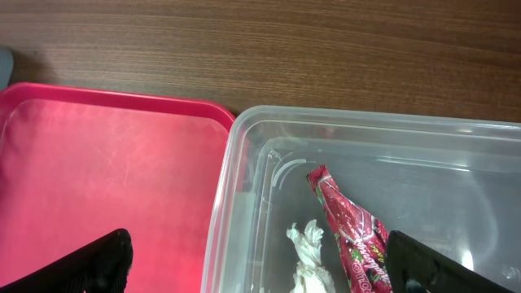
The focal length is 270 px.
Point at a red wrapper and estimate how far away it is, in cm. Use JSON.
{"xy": [359, 230], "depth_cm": 21.3}
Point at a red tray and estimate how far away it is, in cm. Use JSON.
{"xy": [111, 155], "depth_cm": 27.5}
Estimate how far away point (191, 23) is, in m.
0.290
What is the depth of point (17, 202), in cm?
28.1
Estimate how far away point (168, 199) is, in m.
0.259
